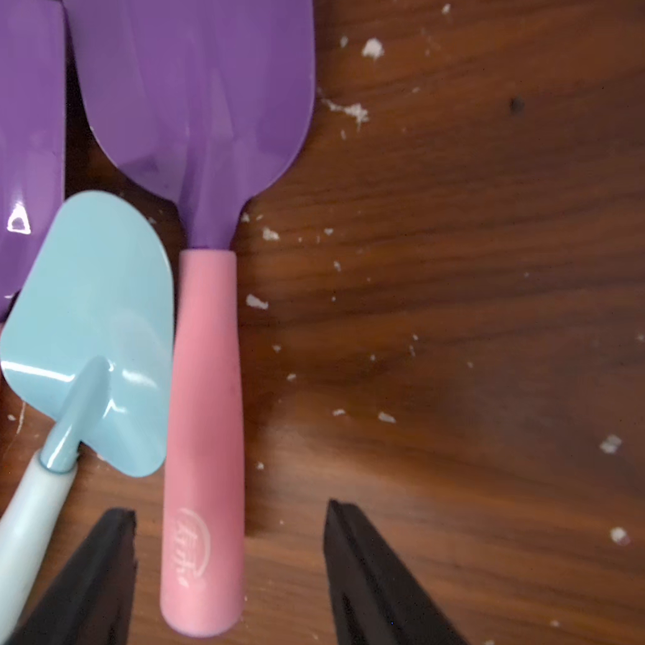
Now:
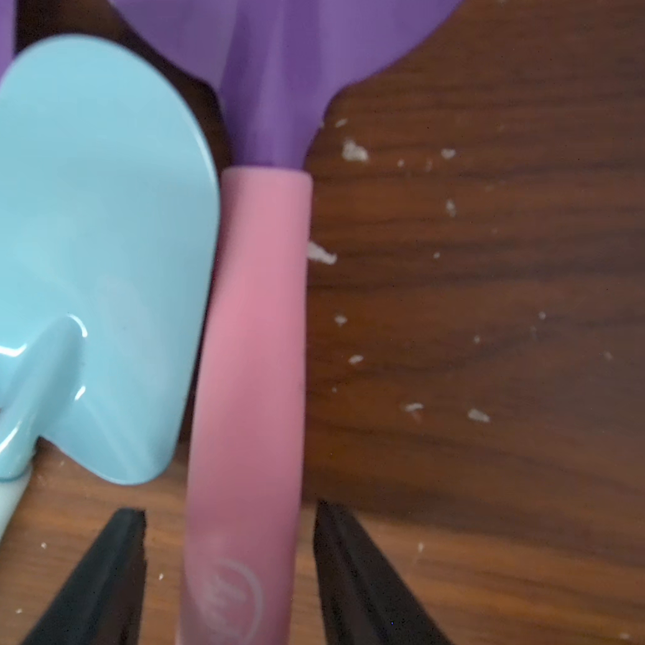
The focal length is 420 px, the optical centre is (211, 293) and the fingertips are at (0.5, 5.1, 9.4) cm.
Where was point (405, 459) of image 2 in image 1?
[339, 454]
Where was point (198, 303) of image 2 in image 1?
[169, 342]
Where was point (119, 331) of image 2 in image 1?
[129, 362]
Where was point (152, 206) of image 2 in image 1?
[137, 279]
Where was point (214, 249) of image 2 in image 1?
[174, 305]
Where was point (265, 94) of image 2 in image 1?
[201, 207]
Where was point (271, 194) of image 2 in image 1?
[208, 266]
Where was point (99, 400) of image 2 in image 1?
[119, 414]
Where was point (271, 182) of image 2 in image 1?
[208, 258]
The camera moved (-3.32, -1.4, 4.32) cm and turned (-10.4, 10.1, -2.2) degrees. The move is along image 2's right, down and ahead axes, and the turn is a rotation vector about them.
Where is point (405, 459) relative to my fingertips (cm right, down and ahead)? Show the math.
In image 1: (339, 454)
Lens distortion: small
Corrected for the turn = (339, 454) rotated by (10.4, -10.1, 2.2) degrees = (253, 370)
Shift in x = 253 - 405 = -152 px
Pixels from centre = 253 - 211 = 42 px
Depth = (focal length * move right - pixels from centre * move ahead) / shift = (420 * (-3.32) - 42 * 4.32) / (-152) = (-1394.4 - 181.44) / (-152) = -1575.84 / (-152) = 10.4 cm
Right of the camera: about 4.7 cm
Down from the camera: about 3.8 cm
Offset = (right, down, depth) - fingertips = (4.7, 3.8, 10.4) - (0.5, 5.1, 9.4) = (4.2, -1.3, 1.0) cm
Would the fingertips close on that exact spot? maybe
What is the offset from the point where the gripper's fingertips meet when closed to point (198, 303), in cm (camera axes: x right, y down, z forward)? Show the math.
In image 1: (169, 342)
Lens distortion: small
Corrected for the turn = (169, 342) rotated by (10.4, -10.1, 2.2) degrees = (92, 263)
Shift in x = 92 - 198 = -106 px
Pixels from centre = 92 - 211 = -119 px
Depth = (focal length * move right - pixels from centre * move ahead) / shift = (420 * (-3.32) - (-119) * 4.32) / (-106) = (-1394.4 - (-514.08)) / (-106) = -880.32 / (-106) = 8.3 cm
Right of the camera = (x - centre x) * depth / focal length = (198 - 211) * 8.3 / 420 = -0.3 cm
Down from the camera = (y - centre y) * depth / focal length = (303 - 293) * 8.3 / 420 = 0.2 cm
Offset = (right, down, depth) - fingertips = (-0.3, 0.2, 8.3) - (0.5, 5.1, 9.4) = (-0.8, -4.9, -1.1) cm
Would the fingertips close on that exact spot? no
